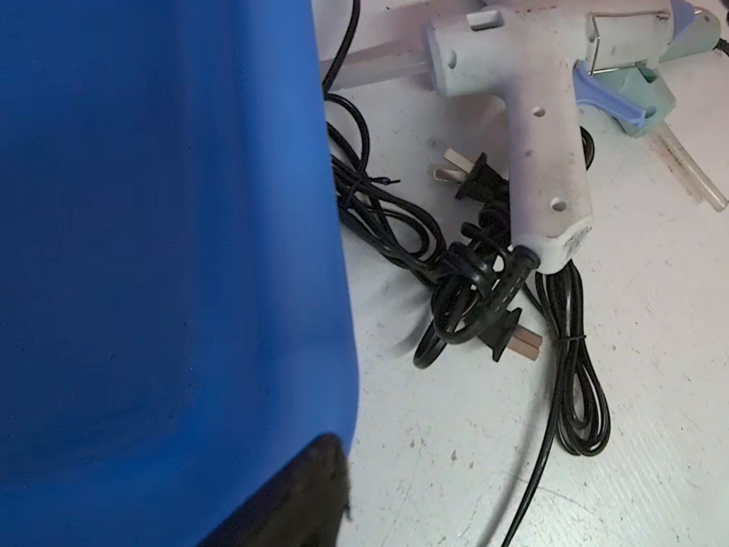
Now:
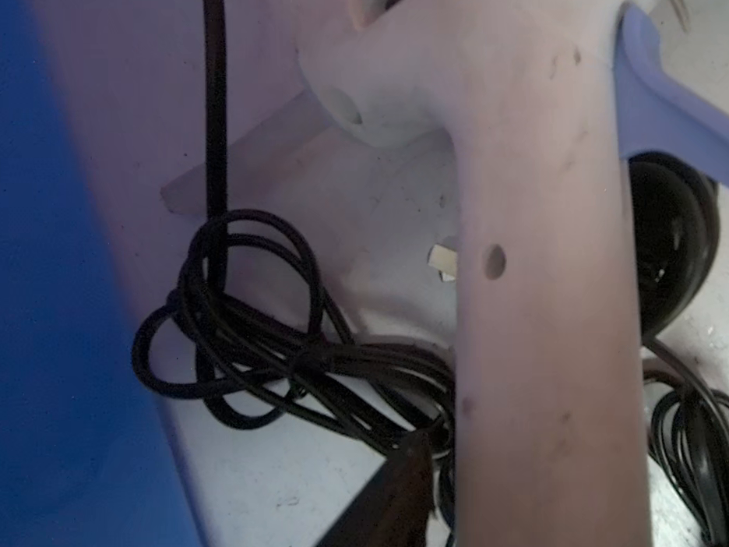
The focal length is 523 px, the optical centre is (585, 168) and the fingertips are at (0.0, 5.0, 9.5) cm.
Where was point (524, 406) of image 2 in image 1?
[556, 150]
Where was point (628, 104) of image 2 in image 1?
[576, 88]
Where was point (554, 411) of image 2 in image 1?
[568, 152]
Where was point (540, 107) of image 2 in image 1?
[556, 73]
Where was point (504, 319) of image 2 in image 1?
[544, 128]
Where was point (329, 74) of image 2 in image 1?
[450, 42]
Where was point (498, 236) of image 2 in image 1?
[541, 105]
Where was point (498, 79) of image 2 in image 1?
[539, 61]
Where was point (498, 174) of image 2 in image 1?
[540, 87]
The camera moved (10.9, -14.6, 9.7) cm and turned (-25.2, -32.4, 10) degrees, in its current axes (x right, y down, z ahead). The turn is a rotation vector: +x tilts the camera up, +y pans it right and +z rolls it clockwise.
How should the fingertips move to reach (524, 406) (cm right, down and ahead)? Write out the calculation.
Match in image 1: (556, 150)
Lens distortion: small
Corrected for the turn = (556, 150) rotated by (25.2, 32.4, -10) degrees = (871, -154)
Shift in y = -154 - 406 = -560 px
Pixels from centre = -154 - 168 = -322 px
Depth = (focal length * move down - pixels from centre * move ahead) / shift = (523 * (-14.6) - (-322) * 9.7) / (-560) = (-7635.8 - (-3123.4)) / (-560) = -4512.4 / (-560) = 8.1 cm
Right of the camera ≈ -0.9 cm
Down from the camera ≈ 3.4 cm
From the fingertips = (right, down, depth) - fingertips = (-0.9, 3.4, 8.1) - (0.0, 5.0, 9.5) = (-0.9, -1.6, -1.4) cm
Is that point where the fingertips would close? no
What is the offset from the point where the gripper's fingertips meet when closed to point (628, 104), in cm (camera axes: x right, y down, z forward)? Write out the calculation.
Match in image 1: (576, 88)
Lens distortion: small
Corrected for the turn = (576, 88) rotated by (25.2, 32.4, -10) degrees = (896, -262)
Shift in y = -262 - 104 = -366 px
Pixels from centre = -262 - 168 = -430 px
Depth = (focal length * move down - pixels from centre * move ahead) / shift = (523 * (-14.6) - (-430) * 9.7) / (-366) = (-7635.8 - (-4171)) / (-366) = -3464.8 / (-366) = 9.5 cm
Right of the camera = (x - centre x) * depth / focal length = (628 - 585) * 9.5 / 523 = 0.8 cm
Down from the camera = (y - centre y) * depth / focal length = (104 - 168) * 9.5 / 523 = -1.2 cm
From the fingertips = (right, down, depth) - fingertips = (0.8, -1.2, 9.5) - (0.0, 5.0, 9.5) = (0.8, -6.2, 0.0) cm
Is that point where the fingertips would close? no
